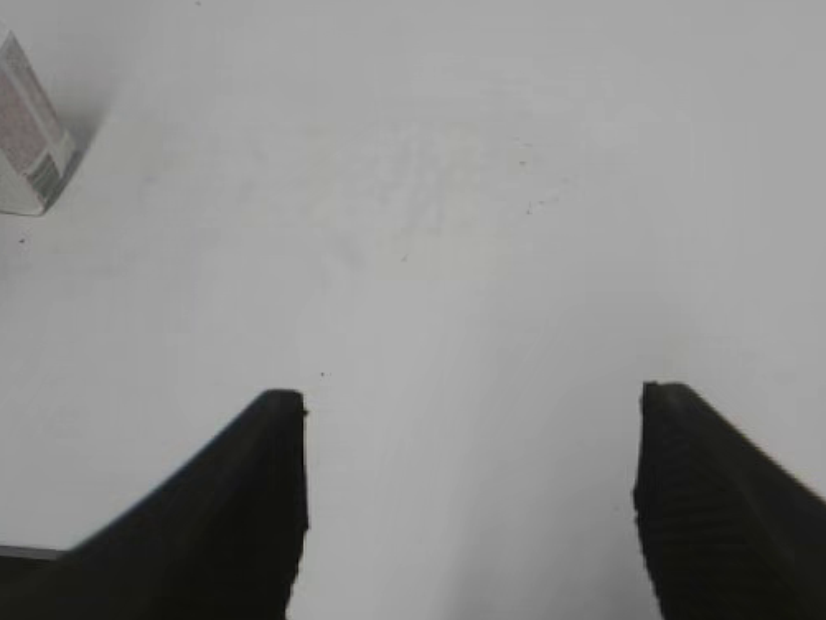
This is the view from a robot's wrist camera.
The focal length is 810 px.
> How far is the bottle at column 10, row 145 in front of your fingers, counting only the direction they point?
29.2 cm
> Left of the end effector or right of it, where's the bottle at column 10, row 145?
left
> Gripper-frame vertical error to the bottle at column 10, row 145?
3.2 cm down
